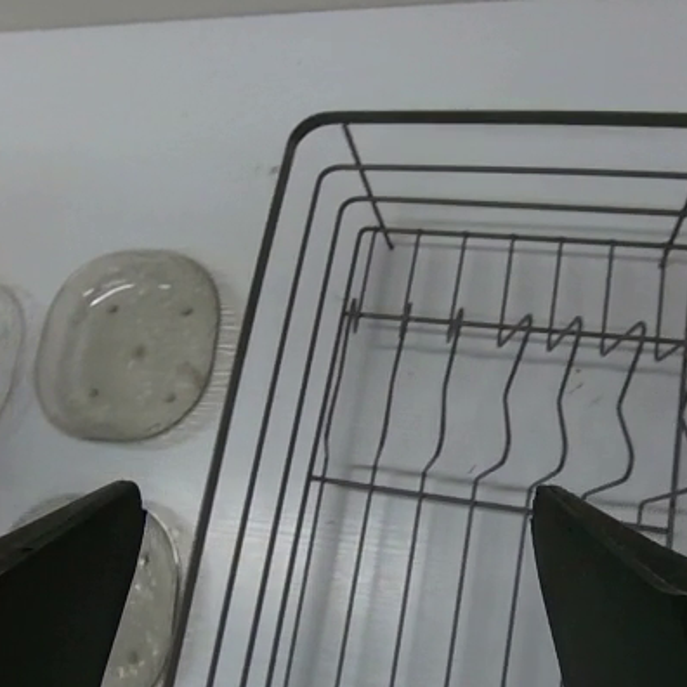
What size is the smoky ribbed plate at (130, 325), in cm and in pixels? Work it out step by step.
Real span ~ 14.4 cm
Edges: (119, 439), (136, 253)
Span in the image = sqrt((136 - 119)**2 + (439 - 253)**2) = 187 px
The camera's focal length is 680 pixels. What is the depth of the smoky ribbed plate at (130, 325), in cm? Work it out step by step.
Depth = focal length * real span / span in the image = 680 * 14.4 / 187 = 52.4 cm
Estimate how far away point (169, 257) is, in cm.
50.9
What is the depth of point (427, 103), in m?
0.492
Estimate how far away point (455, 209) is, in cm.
46.3
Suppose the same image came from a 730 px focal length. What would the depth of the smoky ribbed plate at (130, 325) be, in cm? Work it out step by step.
Depth = focal length * real span / span in the image = 730 * 14.4 / 187 = 56.2 cm
